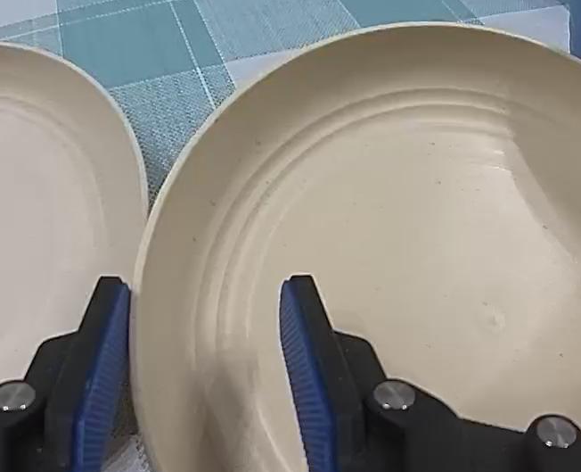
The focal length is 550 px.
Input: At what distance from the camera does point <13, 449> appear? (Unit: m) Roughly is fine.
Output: 0.07 metres
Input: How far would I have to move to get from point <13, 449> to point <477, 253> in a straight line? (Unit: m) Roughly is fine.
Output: 0.14 metres
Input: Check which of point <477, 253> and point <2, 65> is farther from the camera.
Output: point <2, 65>
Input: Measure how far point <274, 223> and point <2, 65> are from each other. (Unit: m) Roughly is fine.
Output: 0.14 metres
